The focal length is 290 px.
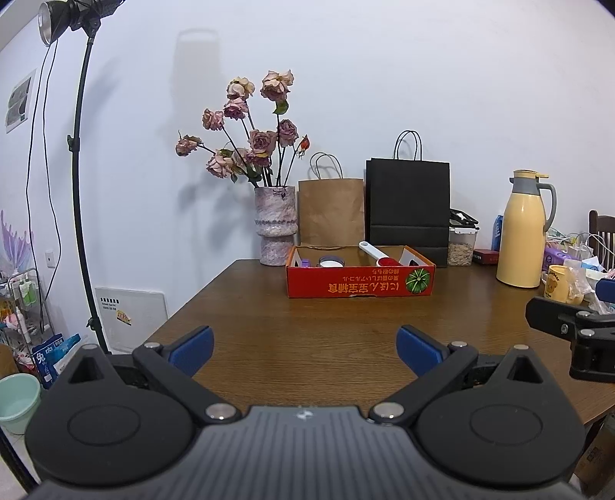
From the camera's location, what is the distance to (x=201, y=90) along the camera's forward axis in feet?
2.873

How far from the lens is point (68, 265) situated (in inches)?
43.19

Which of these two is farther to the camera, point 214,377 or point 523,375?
point 214,377

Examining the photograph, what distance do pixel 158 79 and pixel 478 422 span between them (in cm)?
127.1

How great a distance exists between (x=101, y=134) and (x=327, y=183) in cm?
101.7

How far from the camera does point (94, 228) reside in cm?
103.7

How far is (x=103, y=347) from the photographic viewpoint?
758 mm

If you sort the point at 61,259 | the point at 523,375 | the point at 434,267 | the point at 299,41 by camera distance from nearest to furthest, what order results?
the point at 523,375, the point at 434,267, the point at 299,41, the point at 61,259

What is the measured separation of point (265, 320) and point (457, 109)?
3.078 ft

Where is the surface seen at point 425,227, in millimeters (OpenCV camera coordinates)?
(361, -91, 817)

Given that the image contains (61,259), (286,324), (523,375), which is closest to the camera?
(523,375)

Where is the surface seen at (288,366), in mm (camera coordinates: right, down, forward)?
(-25, 151, 376)

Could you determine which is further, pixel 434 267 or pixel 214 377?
pixel 434 267

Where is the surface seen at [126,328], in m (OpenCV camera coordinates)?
(-0.842, 0.333, 1.123)

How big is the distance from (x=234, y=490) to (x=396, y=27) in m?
1.193

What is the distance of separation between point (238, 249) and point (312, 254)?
31.2 centimetres

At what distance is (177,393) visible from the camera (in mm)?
64

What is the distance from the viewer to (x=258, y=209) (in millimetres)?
852

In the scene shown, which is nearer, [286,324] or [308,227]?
[286,324]

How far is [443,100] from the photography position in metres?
0.819

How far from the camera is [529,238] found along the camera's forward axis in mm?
582

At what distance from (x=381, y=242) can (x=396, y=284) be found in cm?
25.6

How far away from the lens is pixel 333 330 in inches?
18.82
